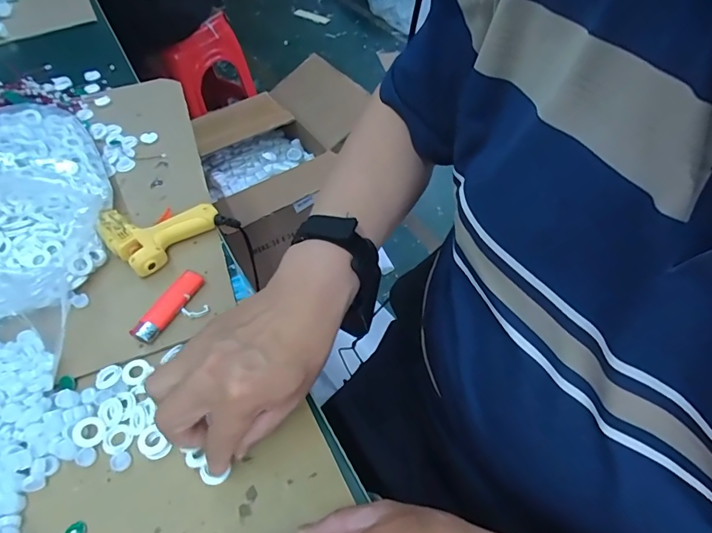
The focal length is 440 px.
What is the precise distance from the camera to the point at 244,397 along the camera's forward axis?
28.5cm

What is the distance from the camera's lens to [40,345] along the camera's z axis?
1.271 feet

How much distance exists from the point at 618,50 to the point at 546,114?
0.04 m

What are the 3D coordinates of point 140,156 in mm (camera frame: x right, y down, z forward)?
(-285, -146, 579)

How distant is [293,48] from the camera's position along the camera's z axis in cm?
236.6

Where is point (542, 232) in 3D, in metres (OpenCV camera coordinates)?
(0.113, -0.021, 0.266)

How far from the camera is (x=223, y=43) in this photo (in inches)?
57.33

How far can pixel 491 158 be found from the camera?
296 mm

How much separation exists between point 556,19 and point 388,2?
7.771ft

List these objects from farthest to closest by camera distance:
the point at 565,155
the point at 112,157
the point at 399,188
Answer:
1. the point at 112,157
2. the point at 399,188
3. the point at 565,155

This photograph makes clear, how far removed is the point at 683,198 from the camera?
0.19 m

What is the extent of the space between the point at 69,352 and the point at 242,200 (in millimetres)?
594

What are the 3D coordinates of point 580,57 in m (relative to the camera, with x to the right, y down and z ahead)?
(0.114, -0.107, 0.224)

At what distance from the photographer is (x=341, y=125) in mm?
1137

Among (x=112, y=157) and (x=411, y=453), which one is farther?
(x=112, y=157)

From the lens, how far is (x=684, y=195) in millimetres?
187

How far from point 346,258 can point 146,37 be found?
1285 millimetres

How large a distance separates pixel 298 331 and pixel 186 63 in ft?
4.48

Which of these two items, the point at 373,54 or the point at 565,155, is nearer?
the point at 565,155

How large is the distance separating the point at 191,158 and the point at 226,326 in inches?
13.91

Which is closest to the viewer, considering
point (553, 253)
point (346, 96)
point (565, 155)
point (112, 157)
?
point (565, 155)

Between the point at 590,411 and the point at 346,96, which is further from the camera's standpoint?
the point at 346,96

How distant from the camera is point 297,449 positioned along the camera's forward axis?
0.35 m
